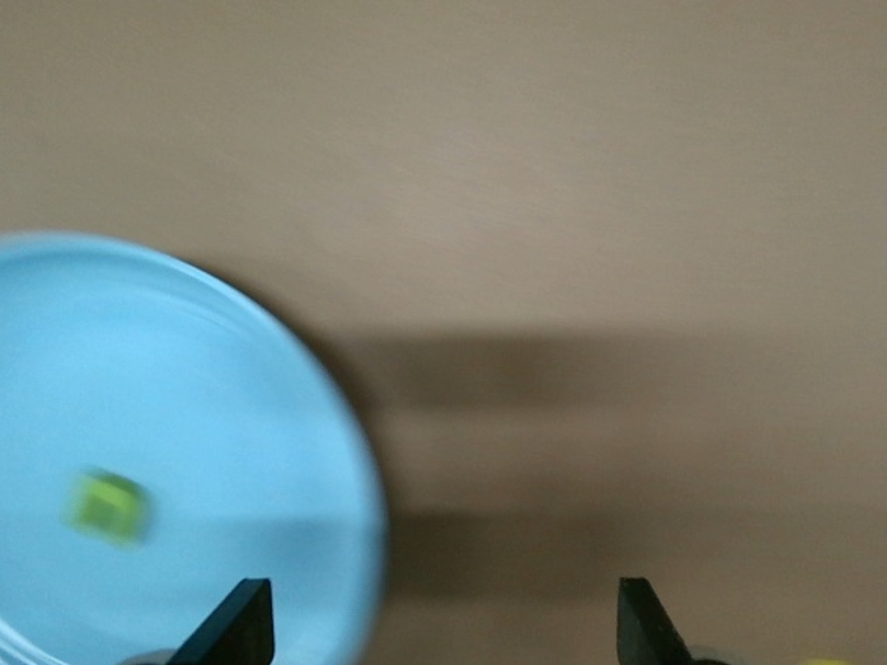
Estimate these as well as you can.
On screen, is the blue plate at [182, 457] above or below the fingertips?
above

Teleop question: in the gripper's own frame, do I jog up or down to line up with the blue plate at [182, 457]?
up

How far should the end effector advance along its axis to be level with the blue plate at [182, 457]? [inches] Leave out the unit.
2.1

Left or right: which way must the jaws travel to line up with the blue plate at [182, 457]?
left

